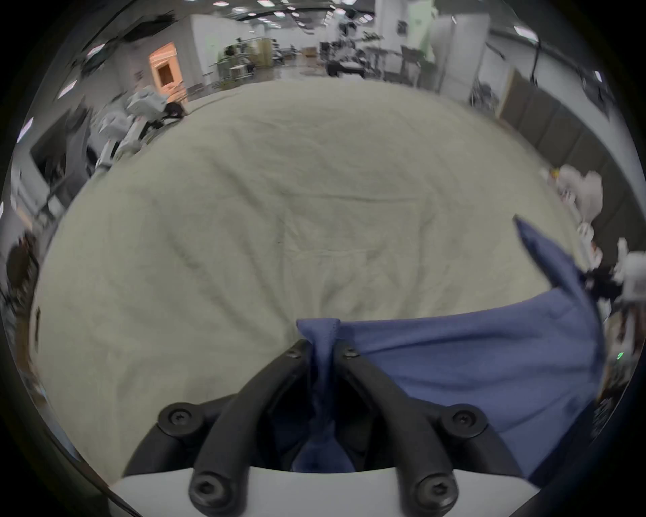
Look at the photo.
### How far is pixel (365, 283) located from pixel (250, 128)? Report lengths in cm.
30.1cm

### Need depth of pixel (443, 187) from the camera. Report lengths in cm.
18.2cm

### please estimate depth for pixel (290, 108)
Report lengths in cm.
29.5cm

